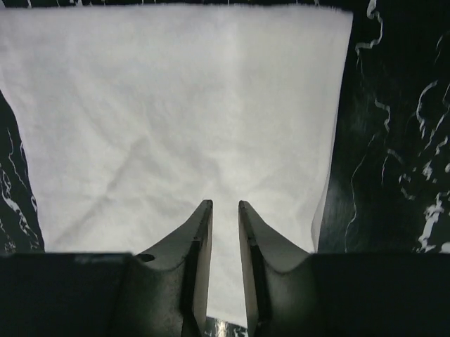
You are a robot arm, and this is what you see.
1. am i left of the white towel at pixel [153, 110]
No.
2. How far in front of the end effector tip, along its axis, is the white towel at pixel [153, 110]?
5.5 in from the fingertips.
